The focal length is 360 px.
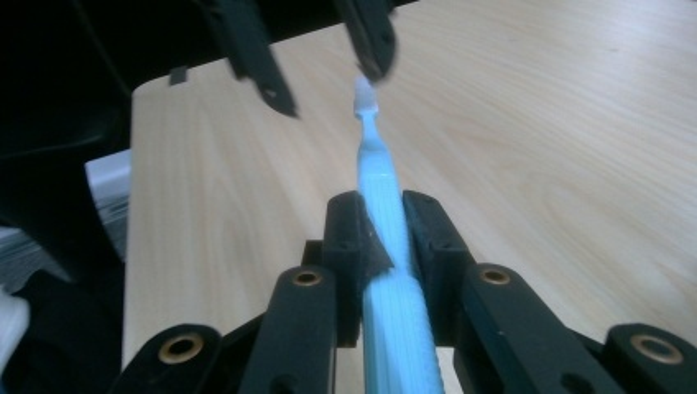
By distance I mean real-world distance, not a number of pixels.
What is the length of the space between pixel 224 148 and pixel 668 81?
0.363 meters

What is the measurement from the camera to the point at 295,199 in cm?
24.2

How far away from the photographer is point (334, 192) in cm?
24.2

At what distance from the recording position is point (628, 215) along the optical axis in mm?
197

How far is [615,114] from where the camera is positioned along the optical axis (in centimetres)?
26.3

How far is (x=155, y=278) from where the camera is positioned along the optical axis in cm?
20.9

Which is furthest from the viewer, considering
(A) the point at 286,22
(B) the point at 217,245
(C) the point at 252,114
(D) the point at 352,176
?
(A) the point at 286,22

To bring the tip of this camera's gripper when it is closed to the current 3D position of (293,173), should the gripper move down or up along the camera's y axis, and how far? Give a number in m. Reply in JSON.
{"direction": "up", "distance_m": 0.024}

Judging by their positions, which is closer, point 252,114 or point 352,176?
point 352,176

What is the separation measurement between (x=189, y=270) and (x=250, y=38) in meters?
0.156

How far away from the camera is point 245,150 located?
292mm

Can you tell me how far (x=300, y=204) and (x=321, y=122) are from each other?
0.099 m

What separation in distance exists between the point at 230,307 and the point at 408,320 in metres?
0.152

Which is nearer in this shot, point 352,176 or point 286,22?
point 352,176

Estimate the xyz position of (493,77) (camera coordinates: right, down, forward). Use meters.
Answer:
(0.132, -0.108, 0.322)

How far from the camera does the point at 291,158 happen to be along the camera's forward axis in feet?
0.904

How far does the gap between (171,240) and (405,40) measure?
32.6cm

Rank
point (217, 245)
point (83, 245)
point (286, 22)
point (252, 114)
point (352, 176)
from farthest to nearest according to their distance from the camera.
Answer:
point (286, 22)
point (83, 245)
point (252, 114)
point (352, 176)
point (217, 245)

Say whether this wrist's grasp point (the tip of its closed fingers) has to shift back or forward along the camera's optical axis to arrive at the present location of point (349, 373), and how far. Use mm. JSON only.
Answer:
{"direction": "forward", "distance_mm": 44}

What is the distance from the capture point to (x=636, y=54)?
1.049 ft

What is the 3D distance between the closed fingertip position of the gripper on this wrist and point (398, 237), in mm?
35

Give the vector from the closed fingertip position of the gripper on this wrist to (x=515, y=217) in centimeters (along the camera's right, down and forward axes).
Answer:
(8.8, 0.6, 9.4)

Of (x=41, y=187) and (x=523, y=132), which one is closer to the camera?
(x=523, y=132)

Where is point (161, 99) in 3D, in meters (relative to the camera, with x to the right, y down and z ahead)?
(-0.199, -0.105, 0.381)

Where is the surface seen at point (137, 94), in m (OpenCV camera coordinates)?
(-0.236, -0.115, 0.398)

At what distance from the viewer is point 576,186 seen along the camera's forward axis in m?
0.218

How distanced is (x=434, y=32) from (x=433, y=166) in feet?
0.790
